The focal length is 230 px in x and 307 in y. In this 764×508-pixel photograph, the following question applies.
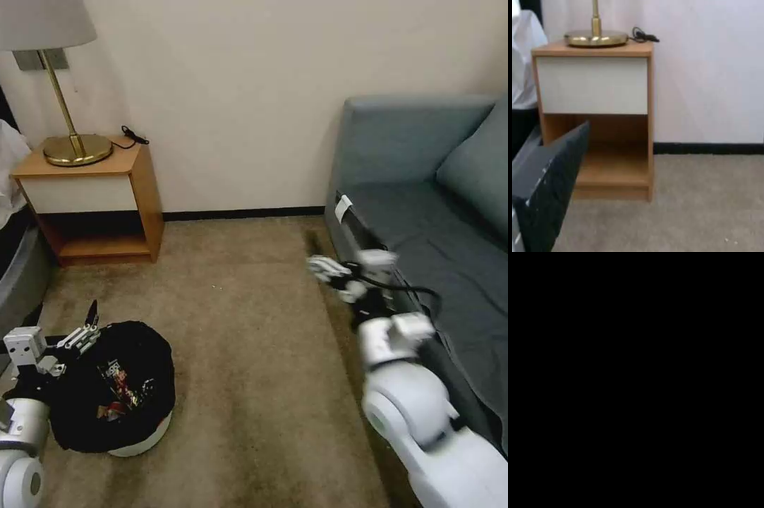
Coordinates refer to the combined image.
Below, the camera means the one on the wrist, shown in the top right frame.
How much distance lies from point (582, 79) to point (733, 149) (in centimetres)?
79.1

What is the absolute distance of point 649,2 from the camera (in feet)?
3.345

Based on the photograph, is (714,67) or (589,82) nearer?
(589,82)

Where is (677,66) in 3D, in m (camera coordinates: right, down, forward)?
(0.192, -0.209, 1.072)

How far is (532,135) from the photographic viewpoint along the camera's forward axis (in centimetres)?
86.1

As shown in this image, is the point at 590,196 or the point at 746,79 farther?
the point at 746,79

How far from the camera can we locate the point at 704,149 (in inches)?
45.27

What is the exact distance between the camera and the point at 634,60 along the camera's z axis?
75.1 cm

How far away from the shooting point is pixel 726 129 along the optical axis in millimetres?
1120

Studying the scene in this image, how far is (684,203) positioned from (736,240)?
0.220m

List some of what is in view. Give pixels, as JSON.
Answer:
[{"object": "wooden nightstand", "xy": [595, 117]}]

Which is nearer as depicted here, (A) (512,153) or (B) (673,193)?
(A) (512,153)

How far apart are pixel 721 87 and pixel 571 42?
2.247 feet

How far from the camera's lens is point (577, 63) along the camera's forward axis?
0.768 m

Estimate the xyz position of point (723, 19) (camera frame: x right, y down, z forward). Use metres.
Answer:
(0.382, -0.358, 1.002)

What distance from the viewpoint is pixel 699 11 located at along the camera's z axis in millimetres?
1005

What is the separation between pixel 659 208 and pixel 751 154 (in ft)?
1.925

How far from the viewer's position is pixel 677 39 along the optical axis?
41.11 inches
